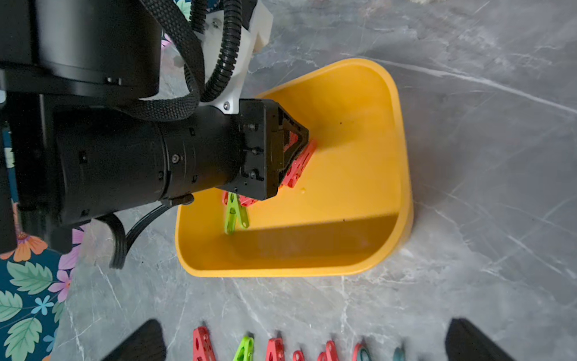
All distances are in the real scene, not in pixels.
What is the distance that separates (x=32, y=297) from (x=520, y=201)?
78.9 cm

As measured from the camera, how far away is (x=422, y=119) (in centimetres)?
26.0

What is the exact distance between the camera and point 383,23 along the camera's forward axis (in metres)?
0.311

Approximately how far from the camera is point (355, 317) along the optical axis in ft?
0.823

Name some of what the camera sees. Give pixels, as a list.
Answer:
- red pin (299,168)

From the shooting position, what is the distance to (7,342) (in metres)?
0.553

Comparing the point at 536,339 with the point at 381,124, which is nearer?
the point at 536,339

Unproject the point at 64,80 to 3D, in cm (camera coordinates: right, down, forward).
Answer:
(-7.8, -3.2, 10.2)

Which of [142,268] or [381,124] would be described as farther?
[142,268]

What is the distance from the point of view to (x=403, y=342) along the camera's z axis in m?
0.225

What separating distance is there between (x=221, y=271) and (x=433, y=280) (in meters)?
0.174

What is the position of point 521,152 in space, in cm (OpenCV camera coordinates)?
(17.5, -2.0, 21.2)

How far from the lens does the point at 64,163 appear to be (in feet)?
0.361

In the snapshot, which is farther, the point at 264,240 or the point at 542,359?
the point at 264,240

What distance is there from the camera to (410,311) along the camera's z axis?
8.96 inches

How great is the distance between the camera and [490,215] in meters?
0.213

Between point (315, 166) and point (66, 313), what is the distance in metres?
0.553

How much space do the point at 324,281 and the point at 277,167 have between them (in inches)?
5.09
